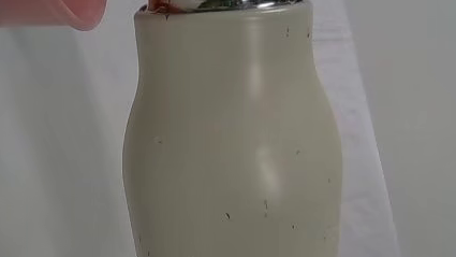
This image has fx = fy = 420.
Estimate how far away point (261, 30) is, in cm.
9.4
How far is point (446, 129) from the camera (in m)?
0.580
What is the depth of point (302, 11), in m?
0.099
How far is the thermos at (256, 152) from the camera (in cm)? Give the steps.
True size ≈ 5.9 cm
Opposite edges: (123, 152), (340, 152)
Size in pixels = 340 − 123 = 217 px
Distance from the camera = focal length × true size ÷ size in pixels = 420 × 5.9 ÷ 217 = 11.4 cm
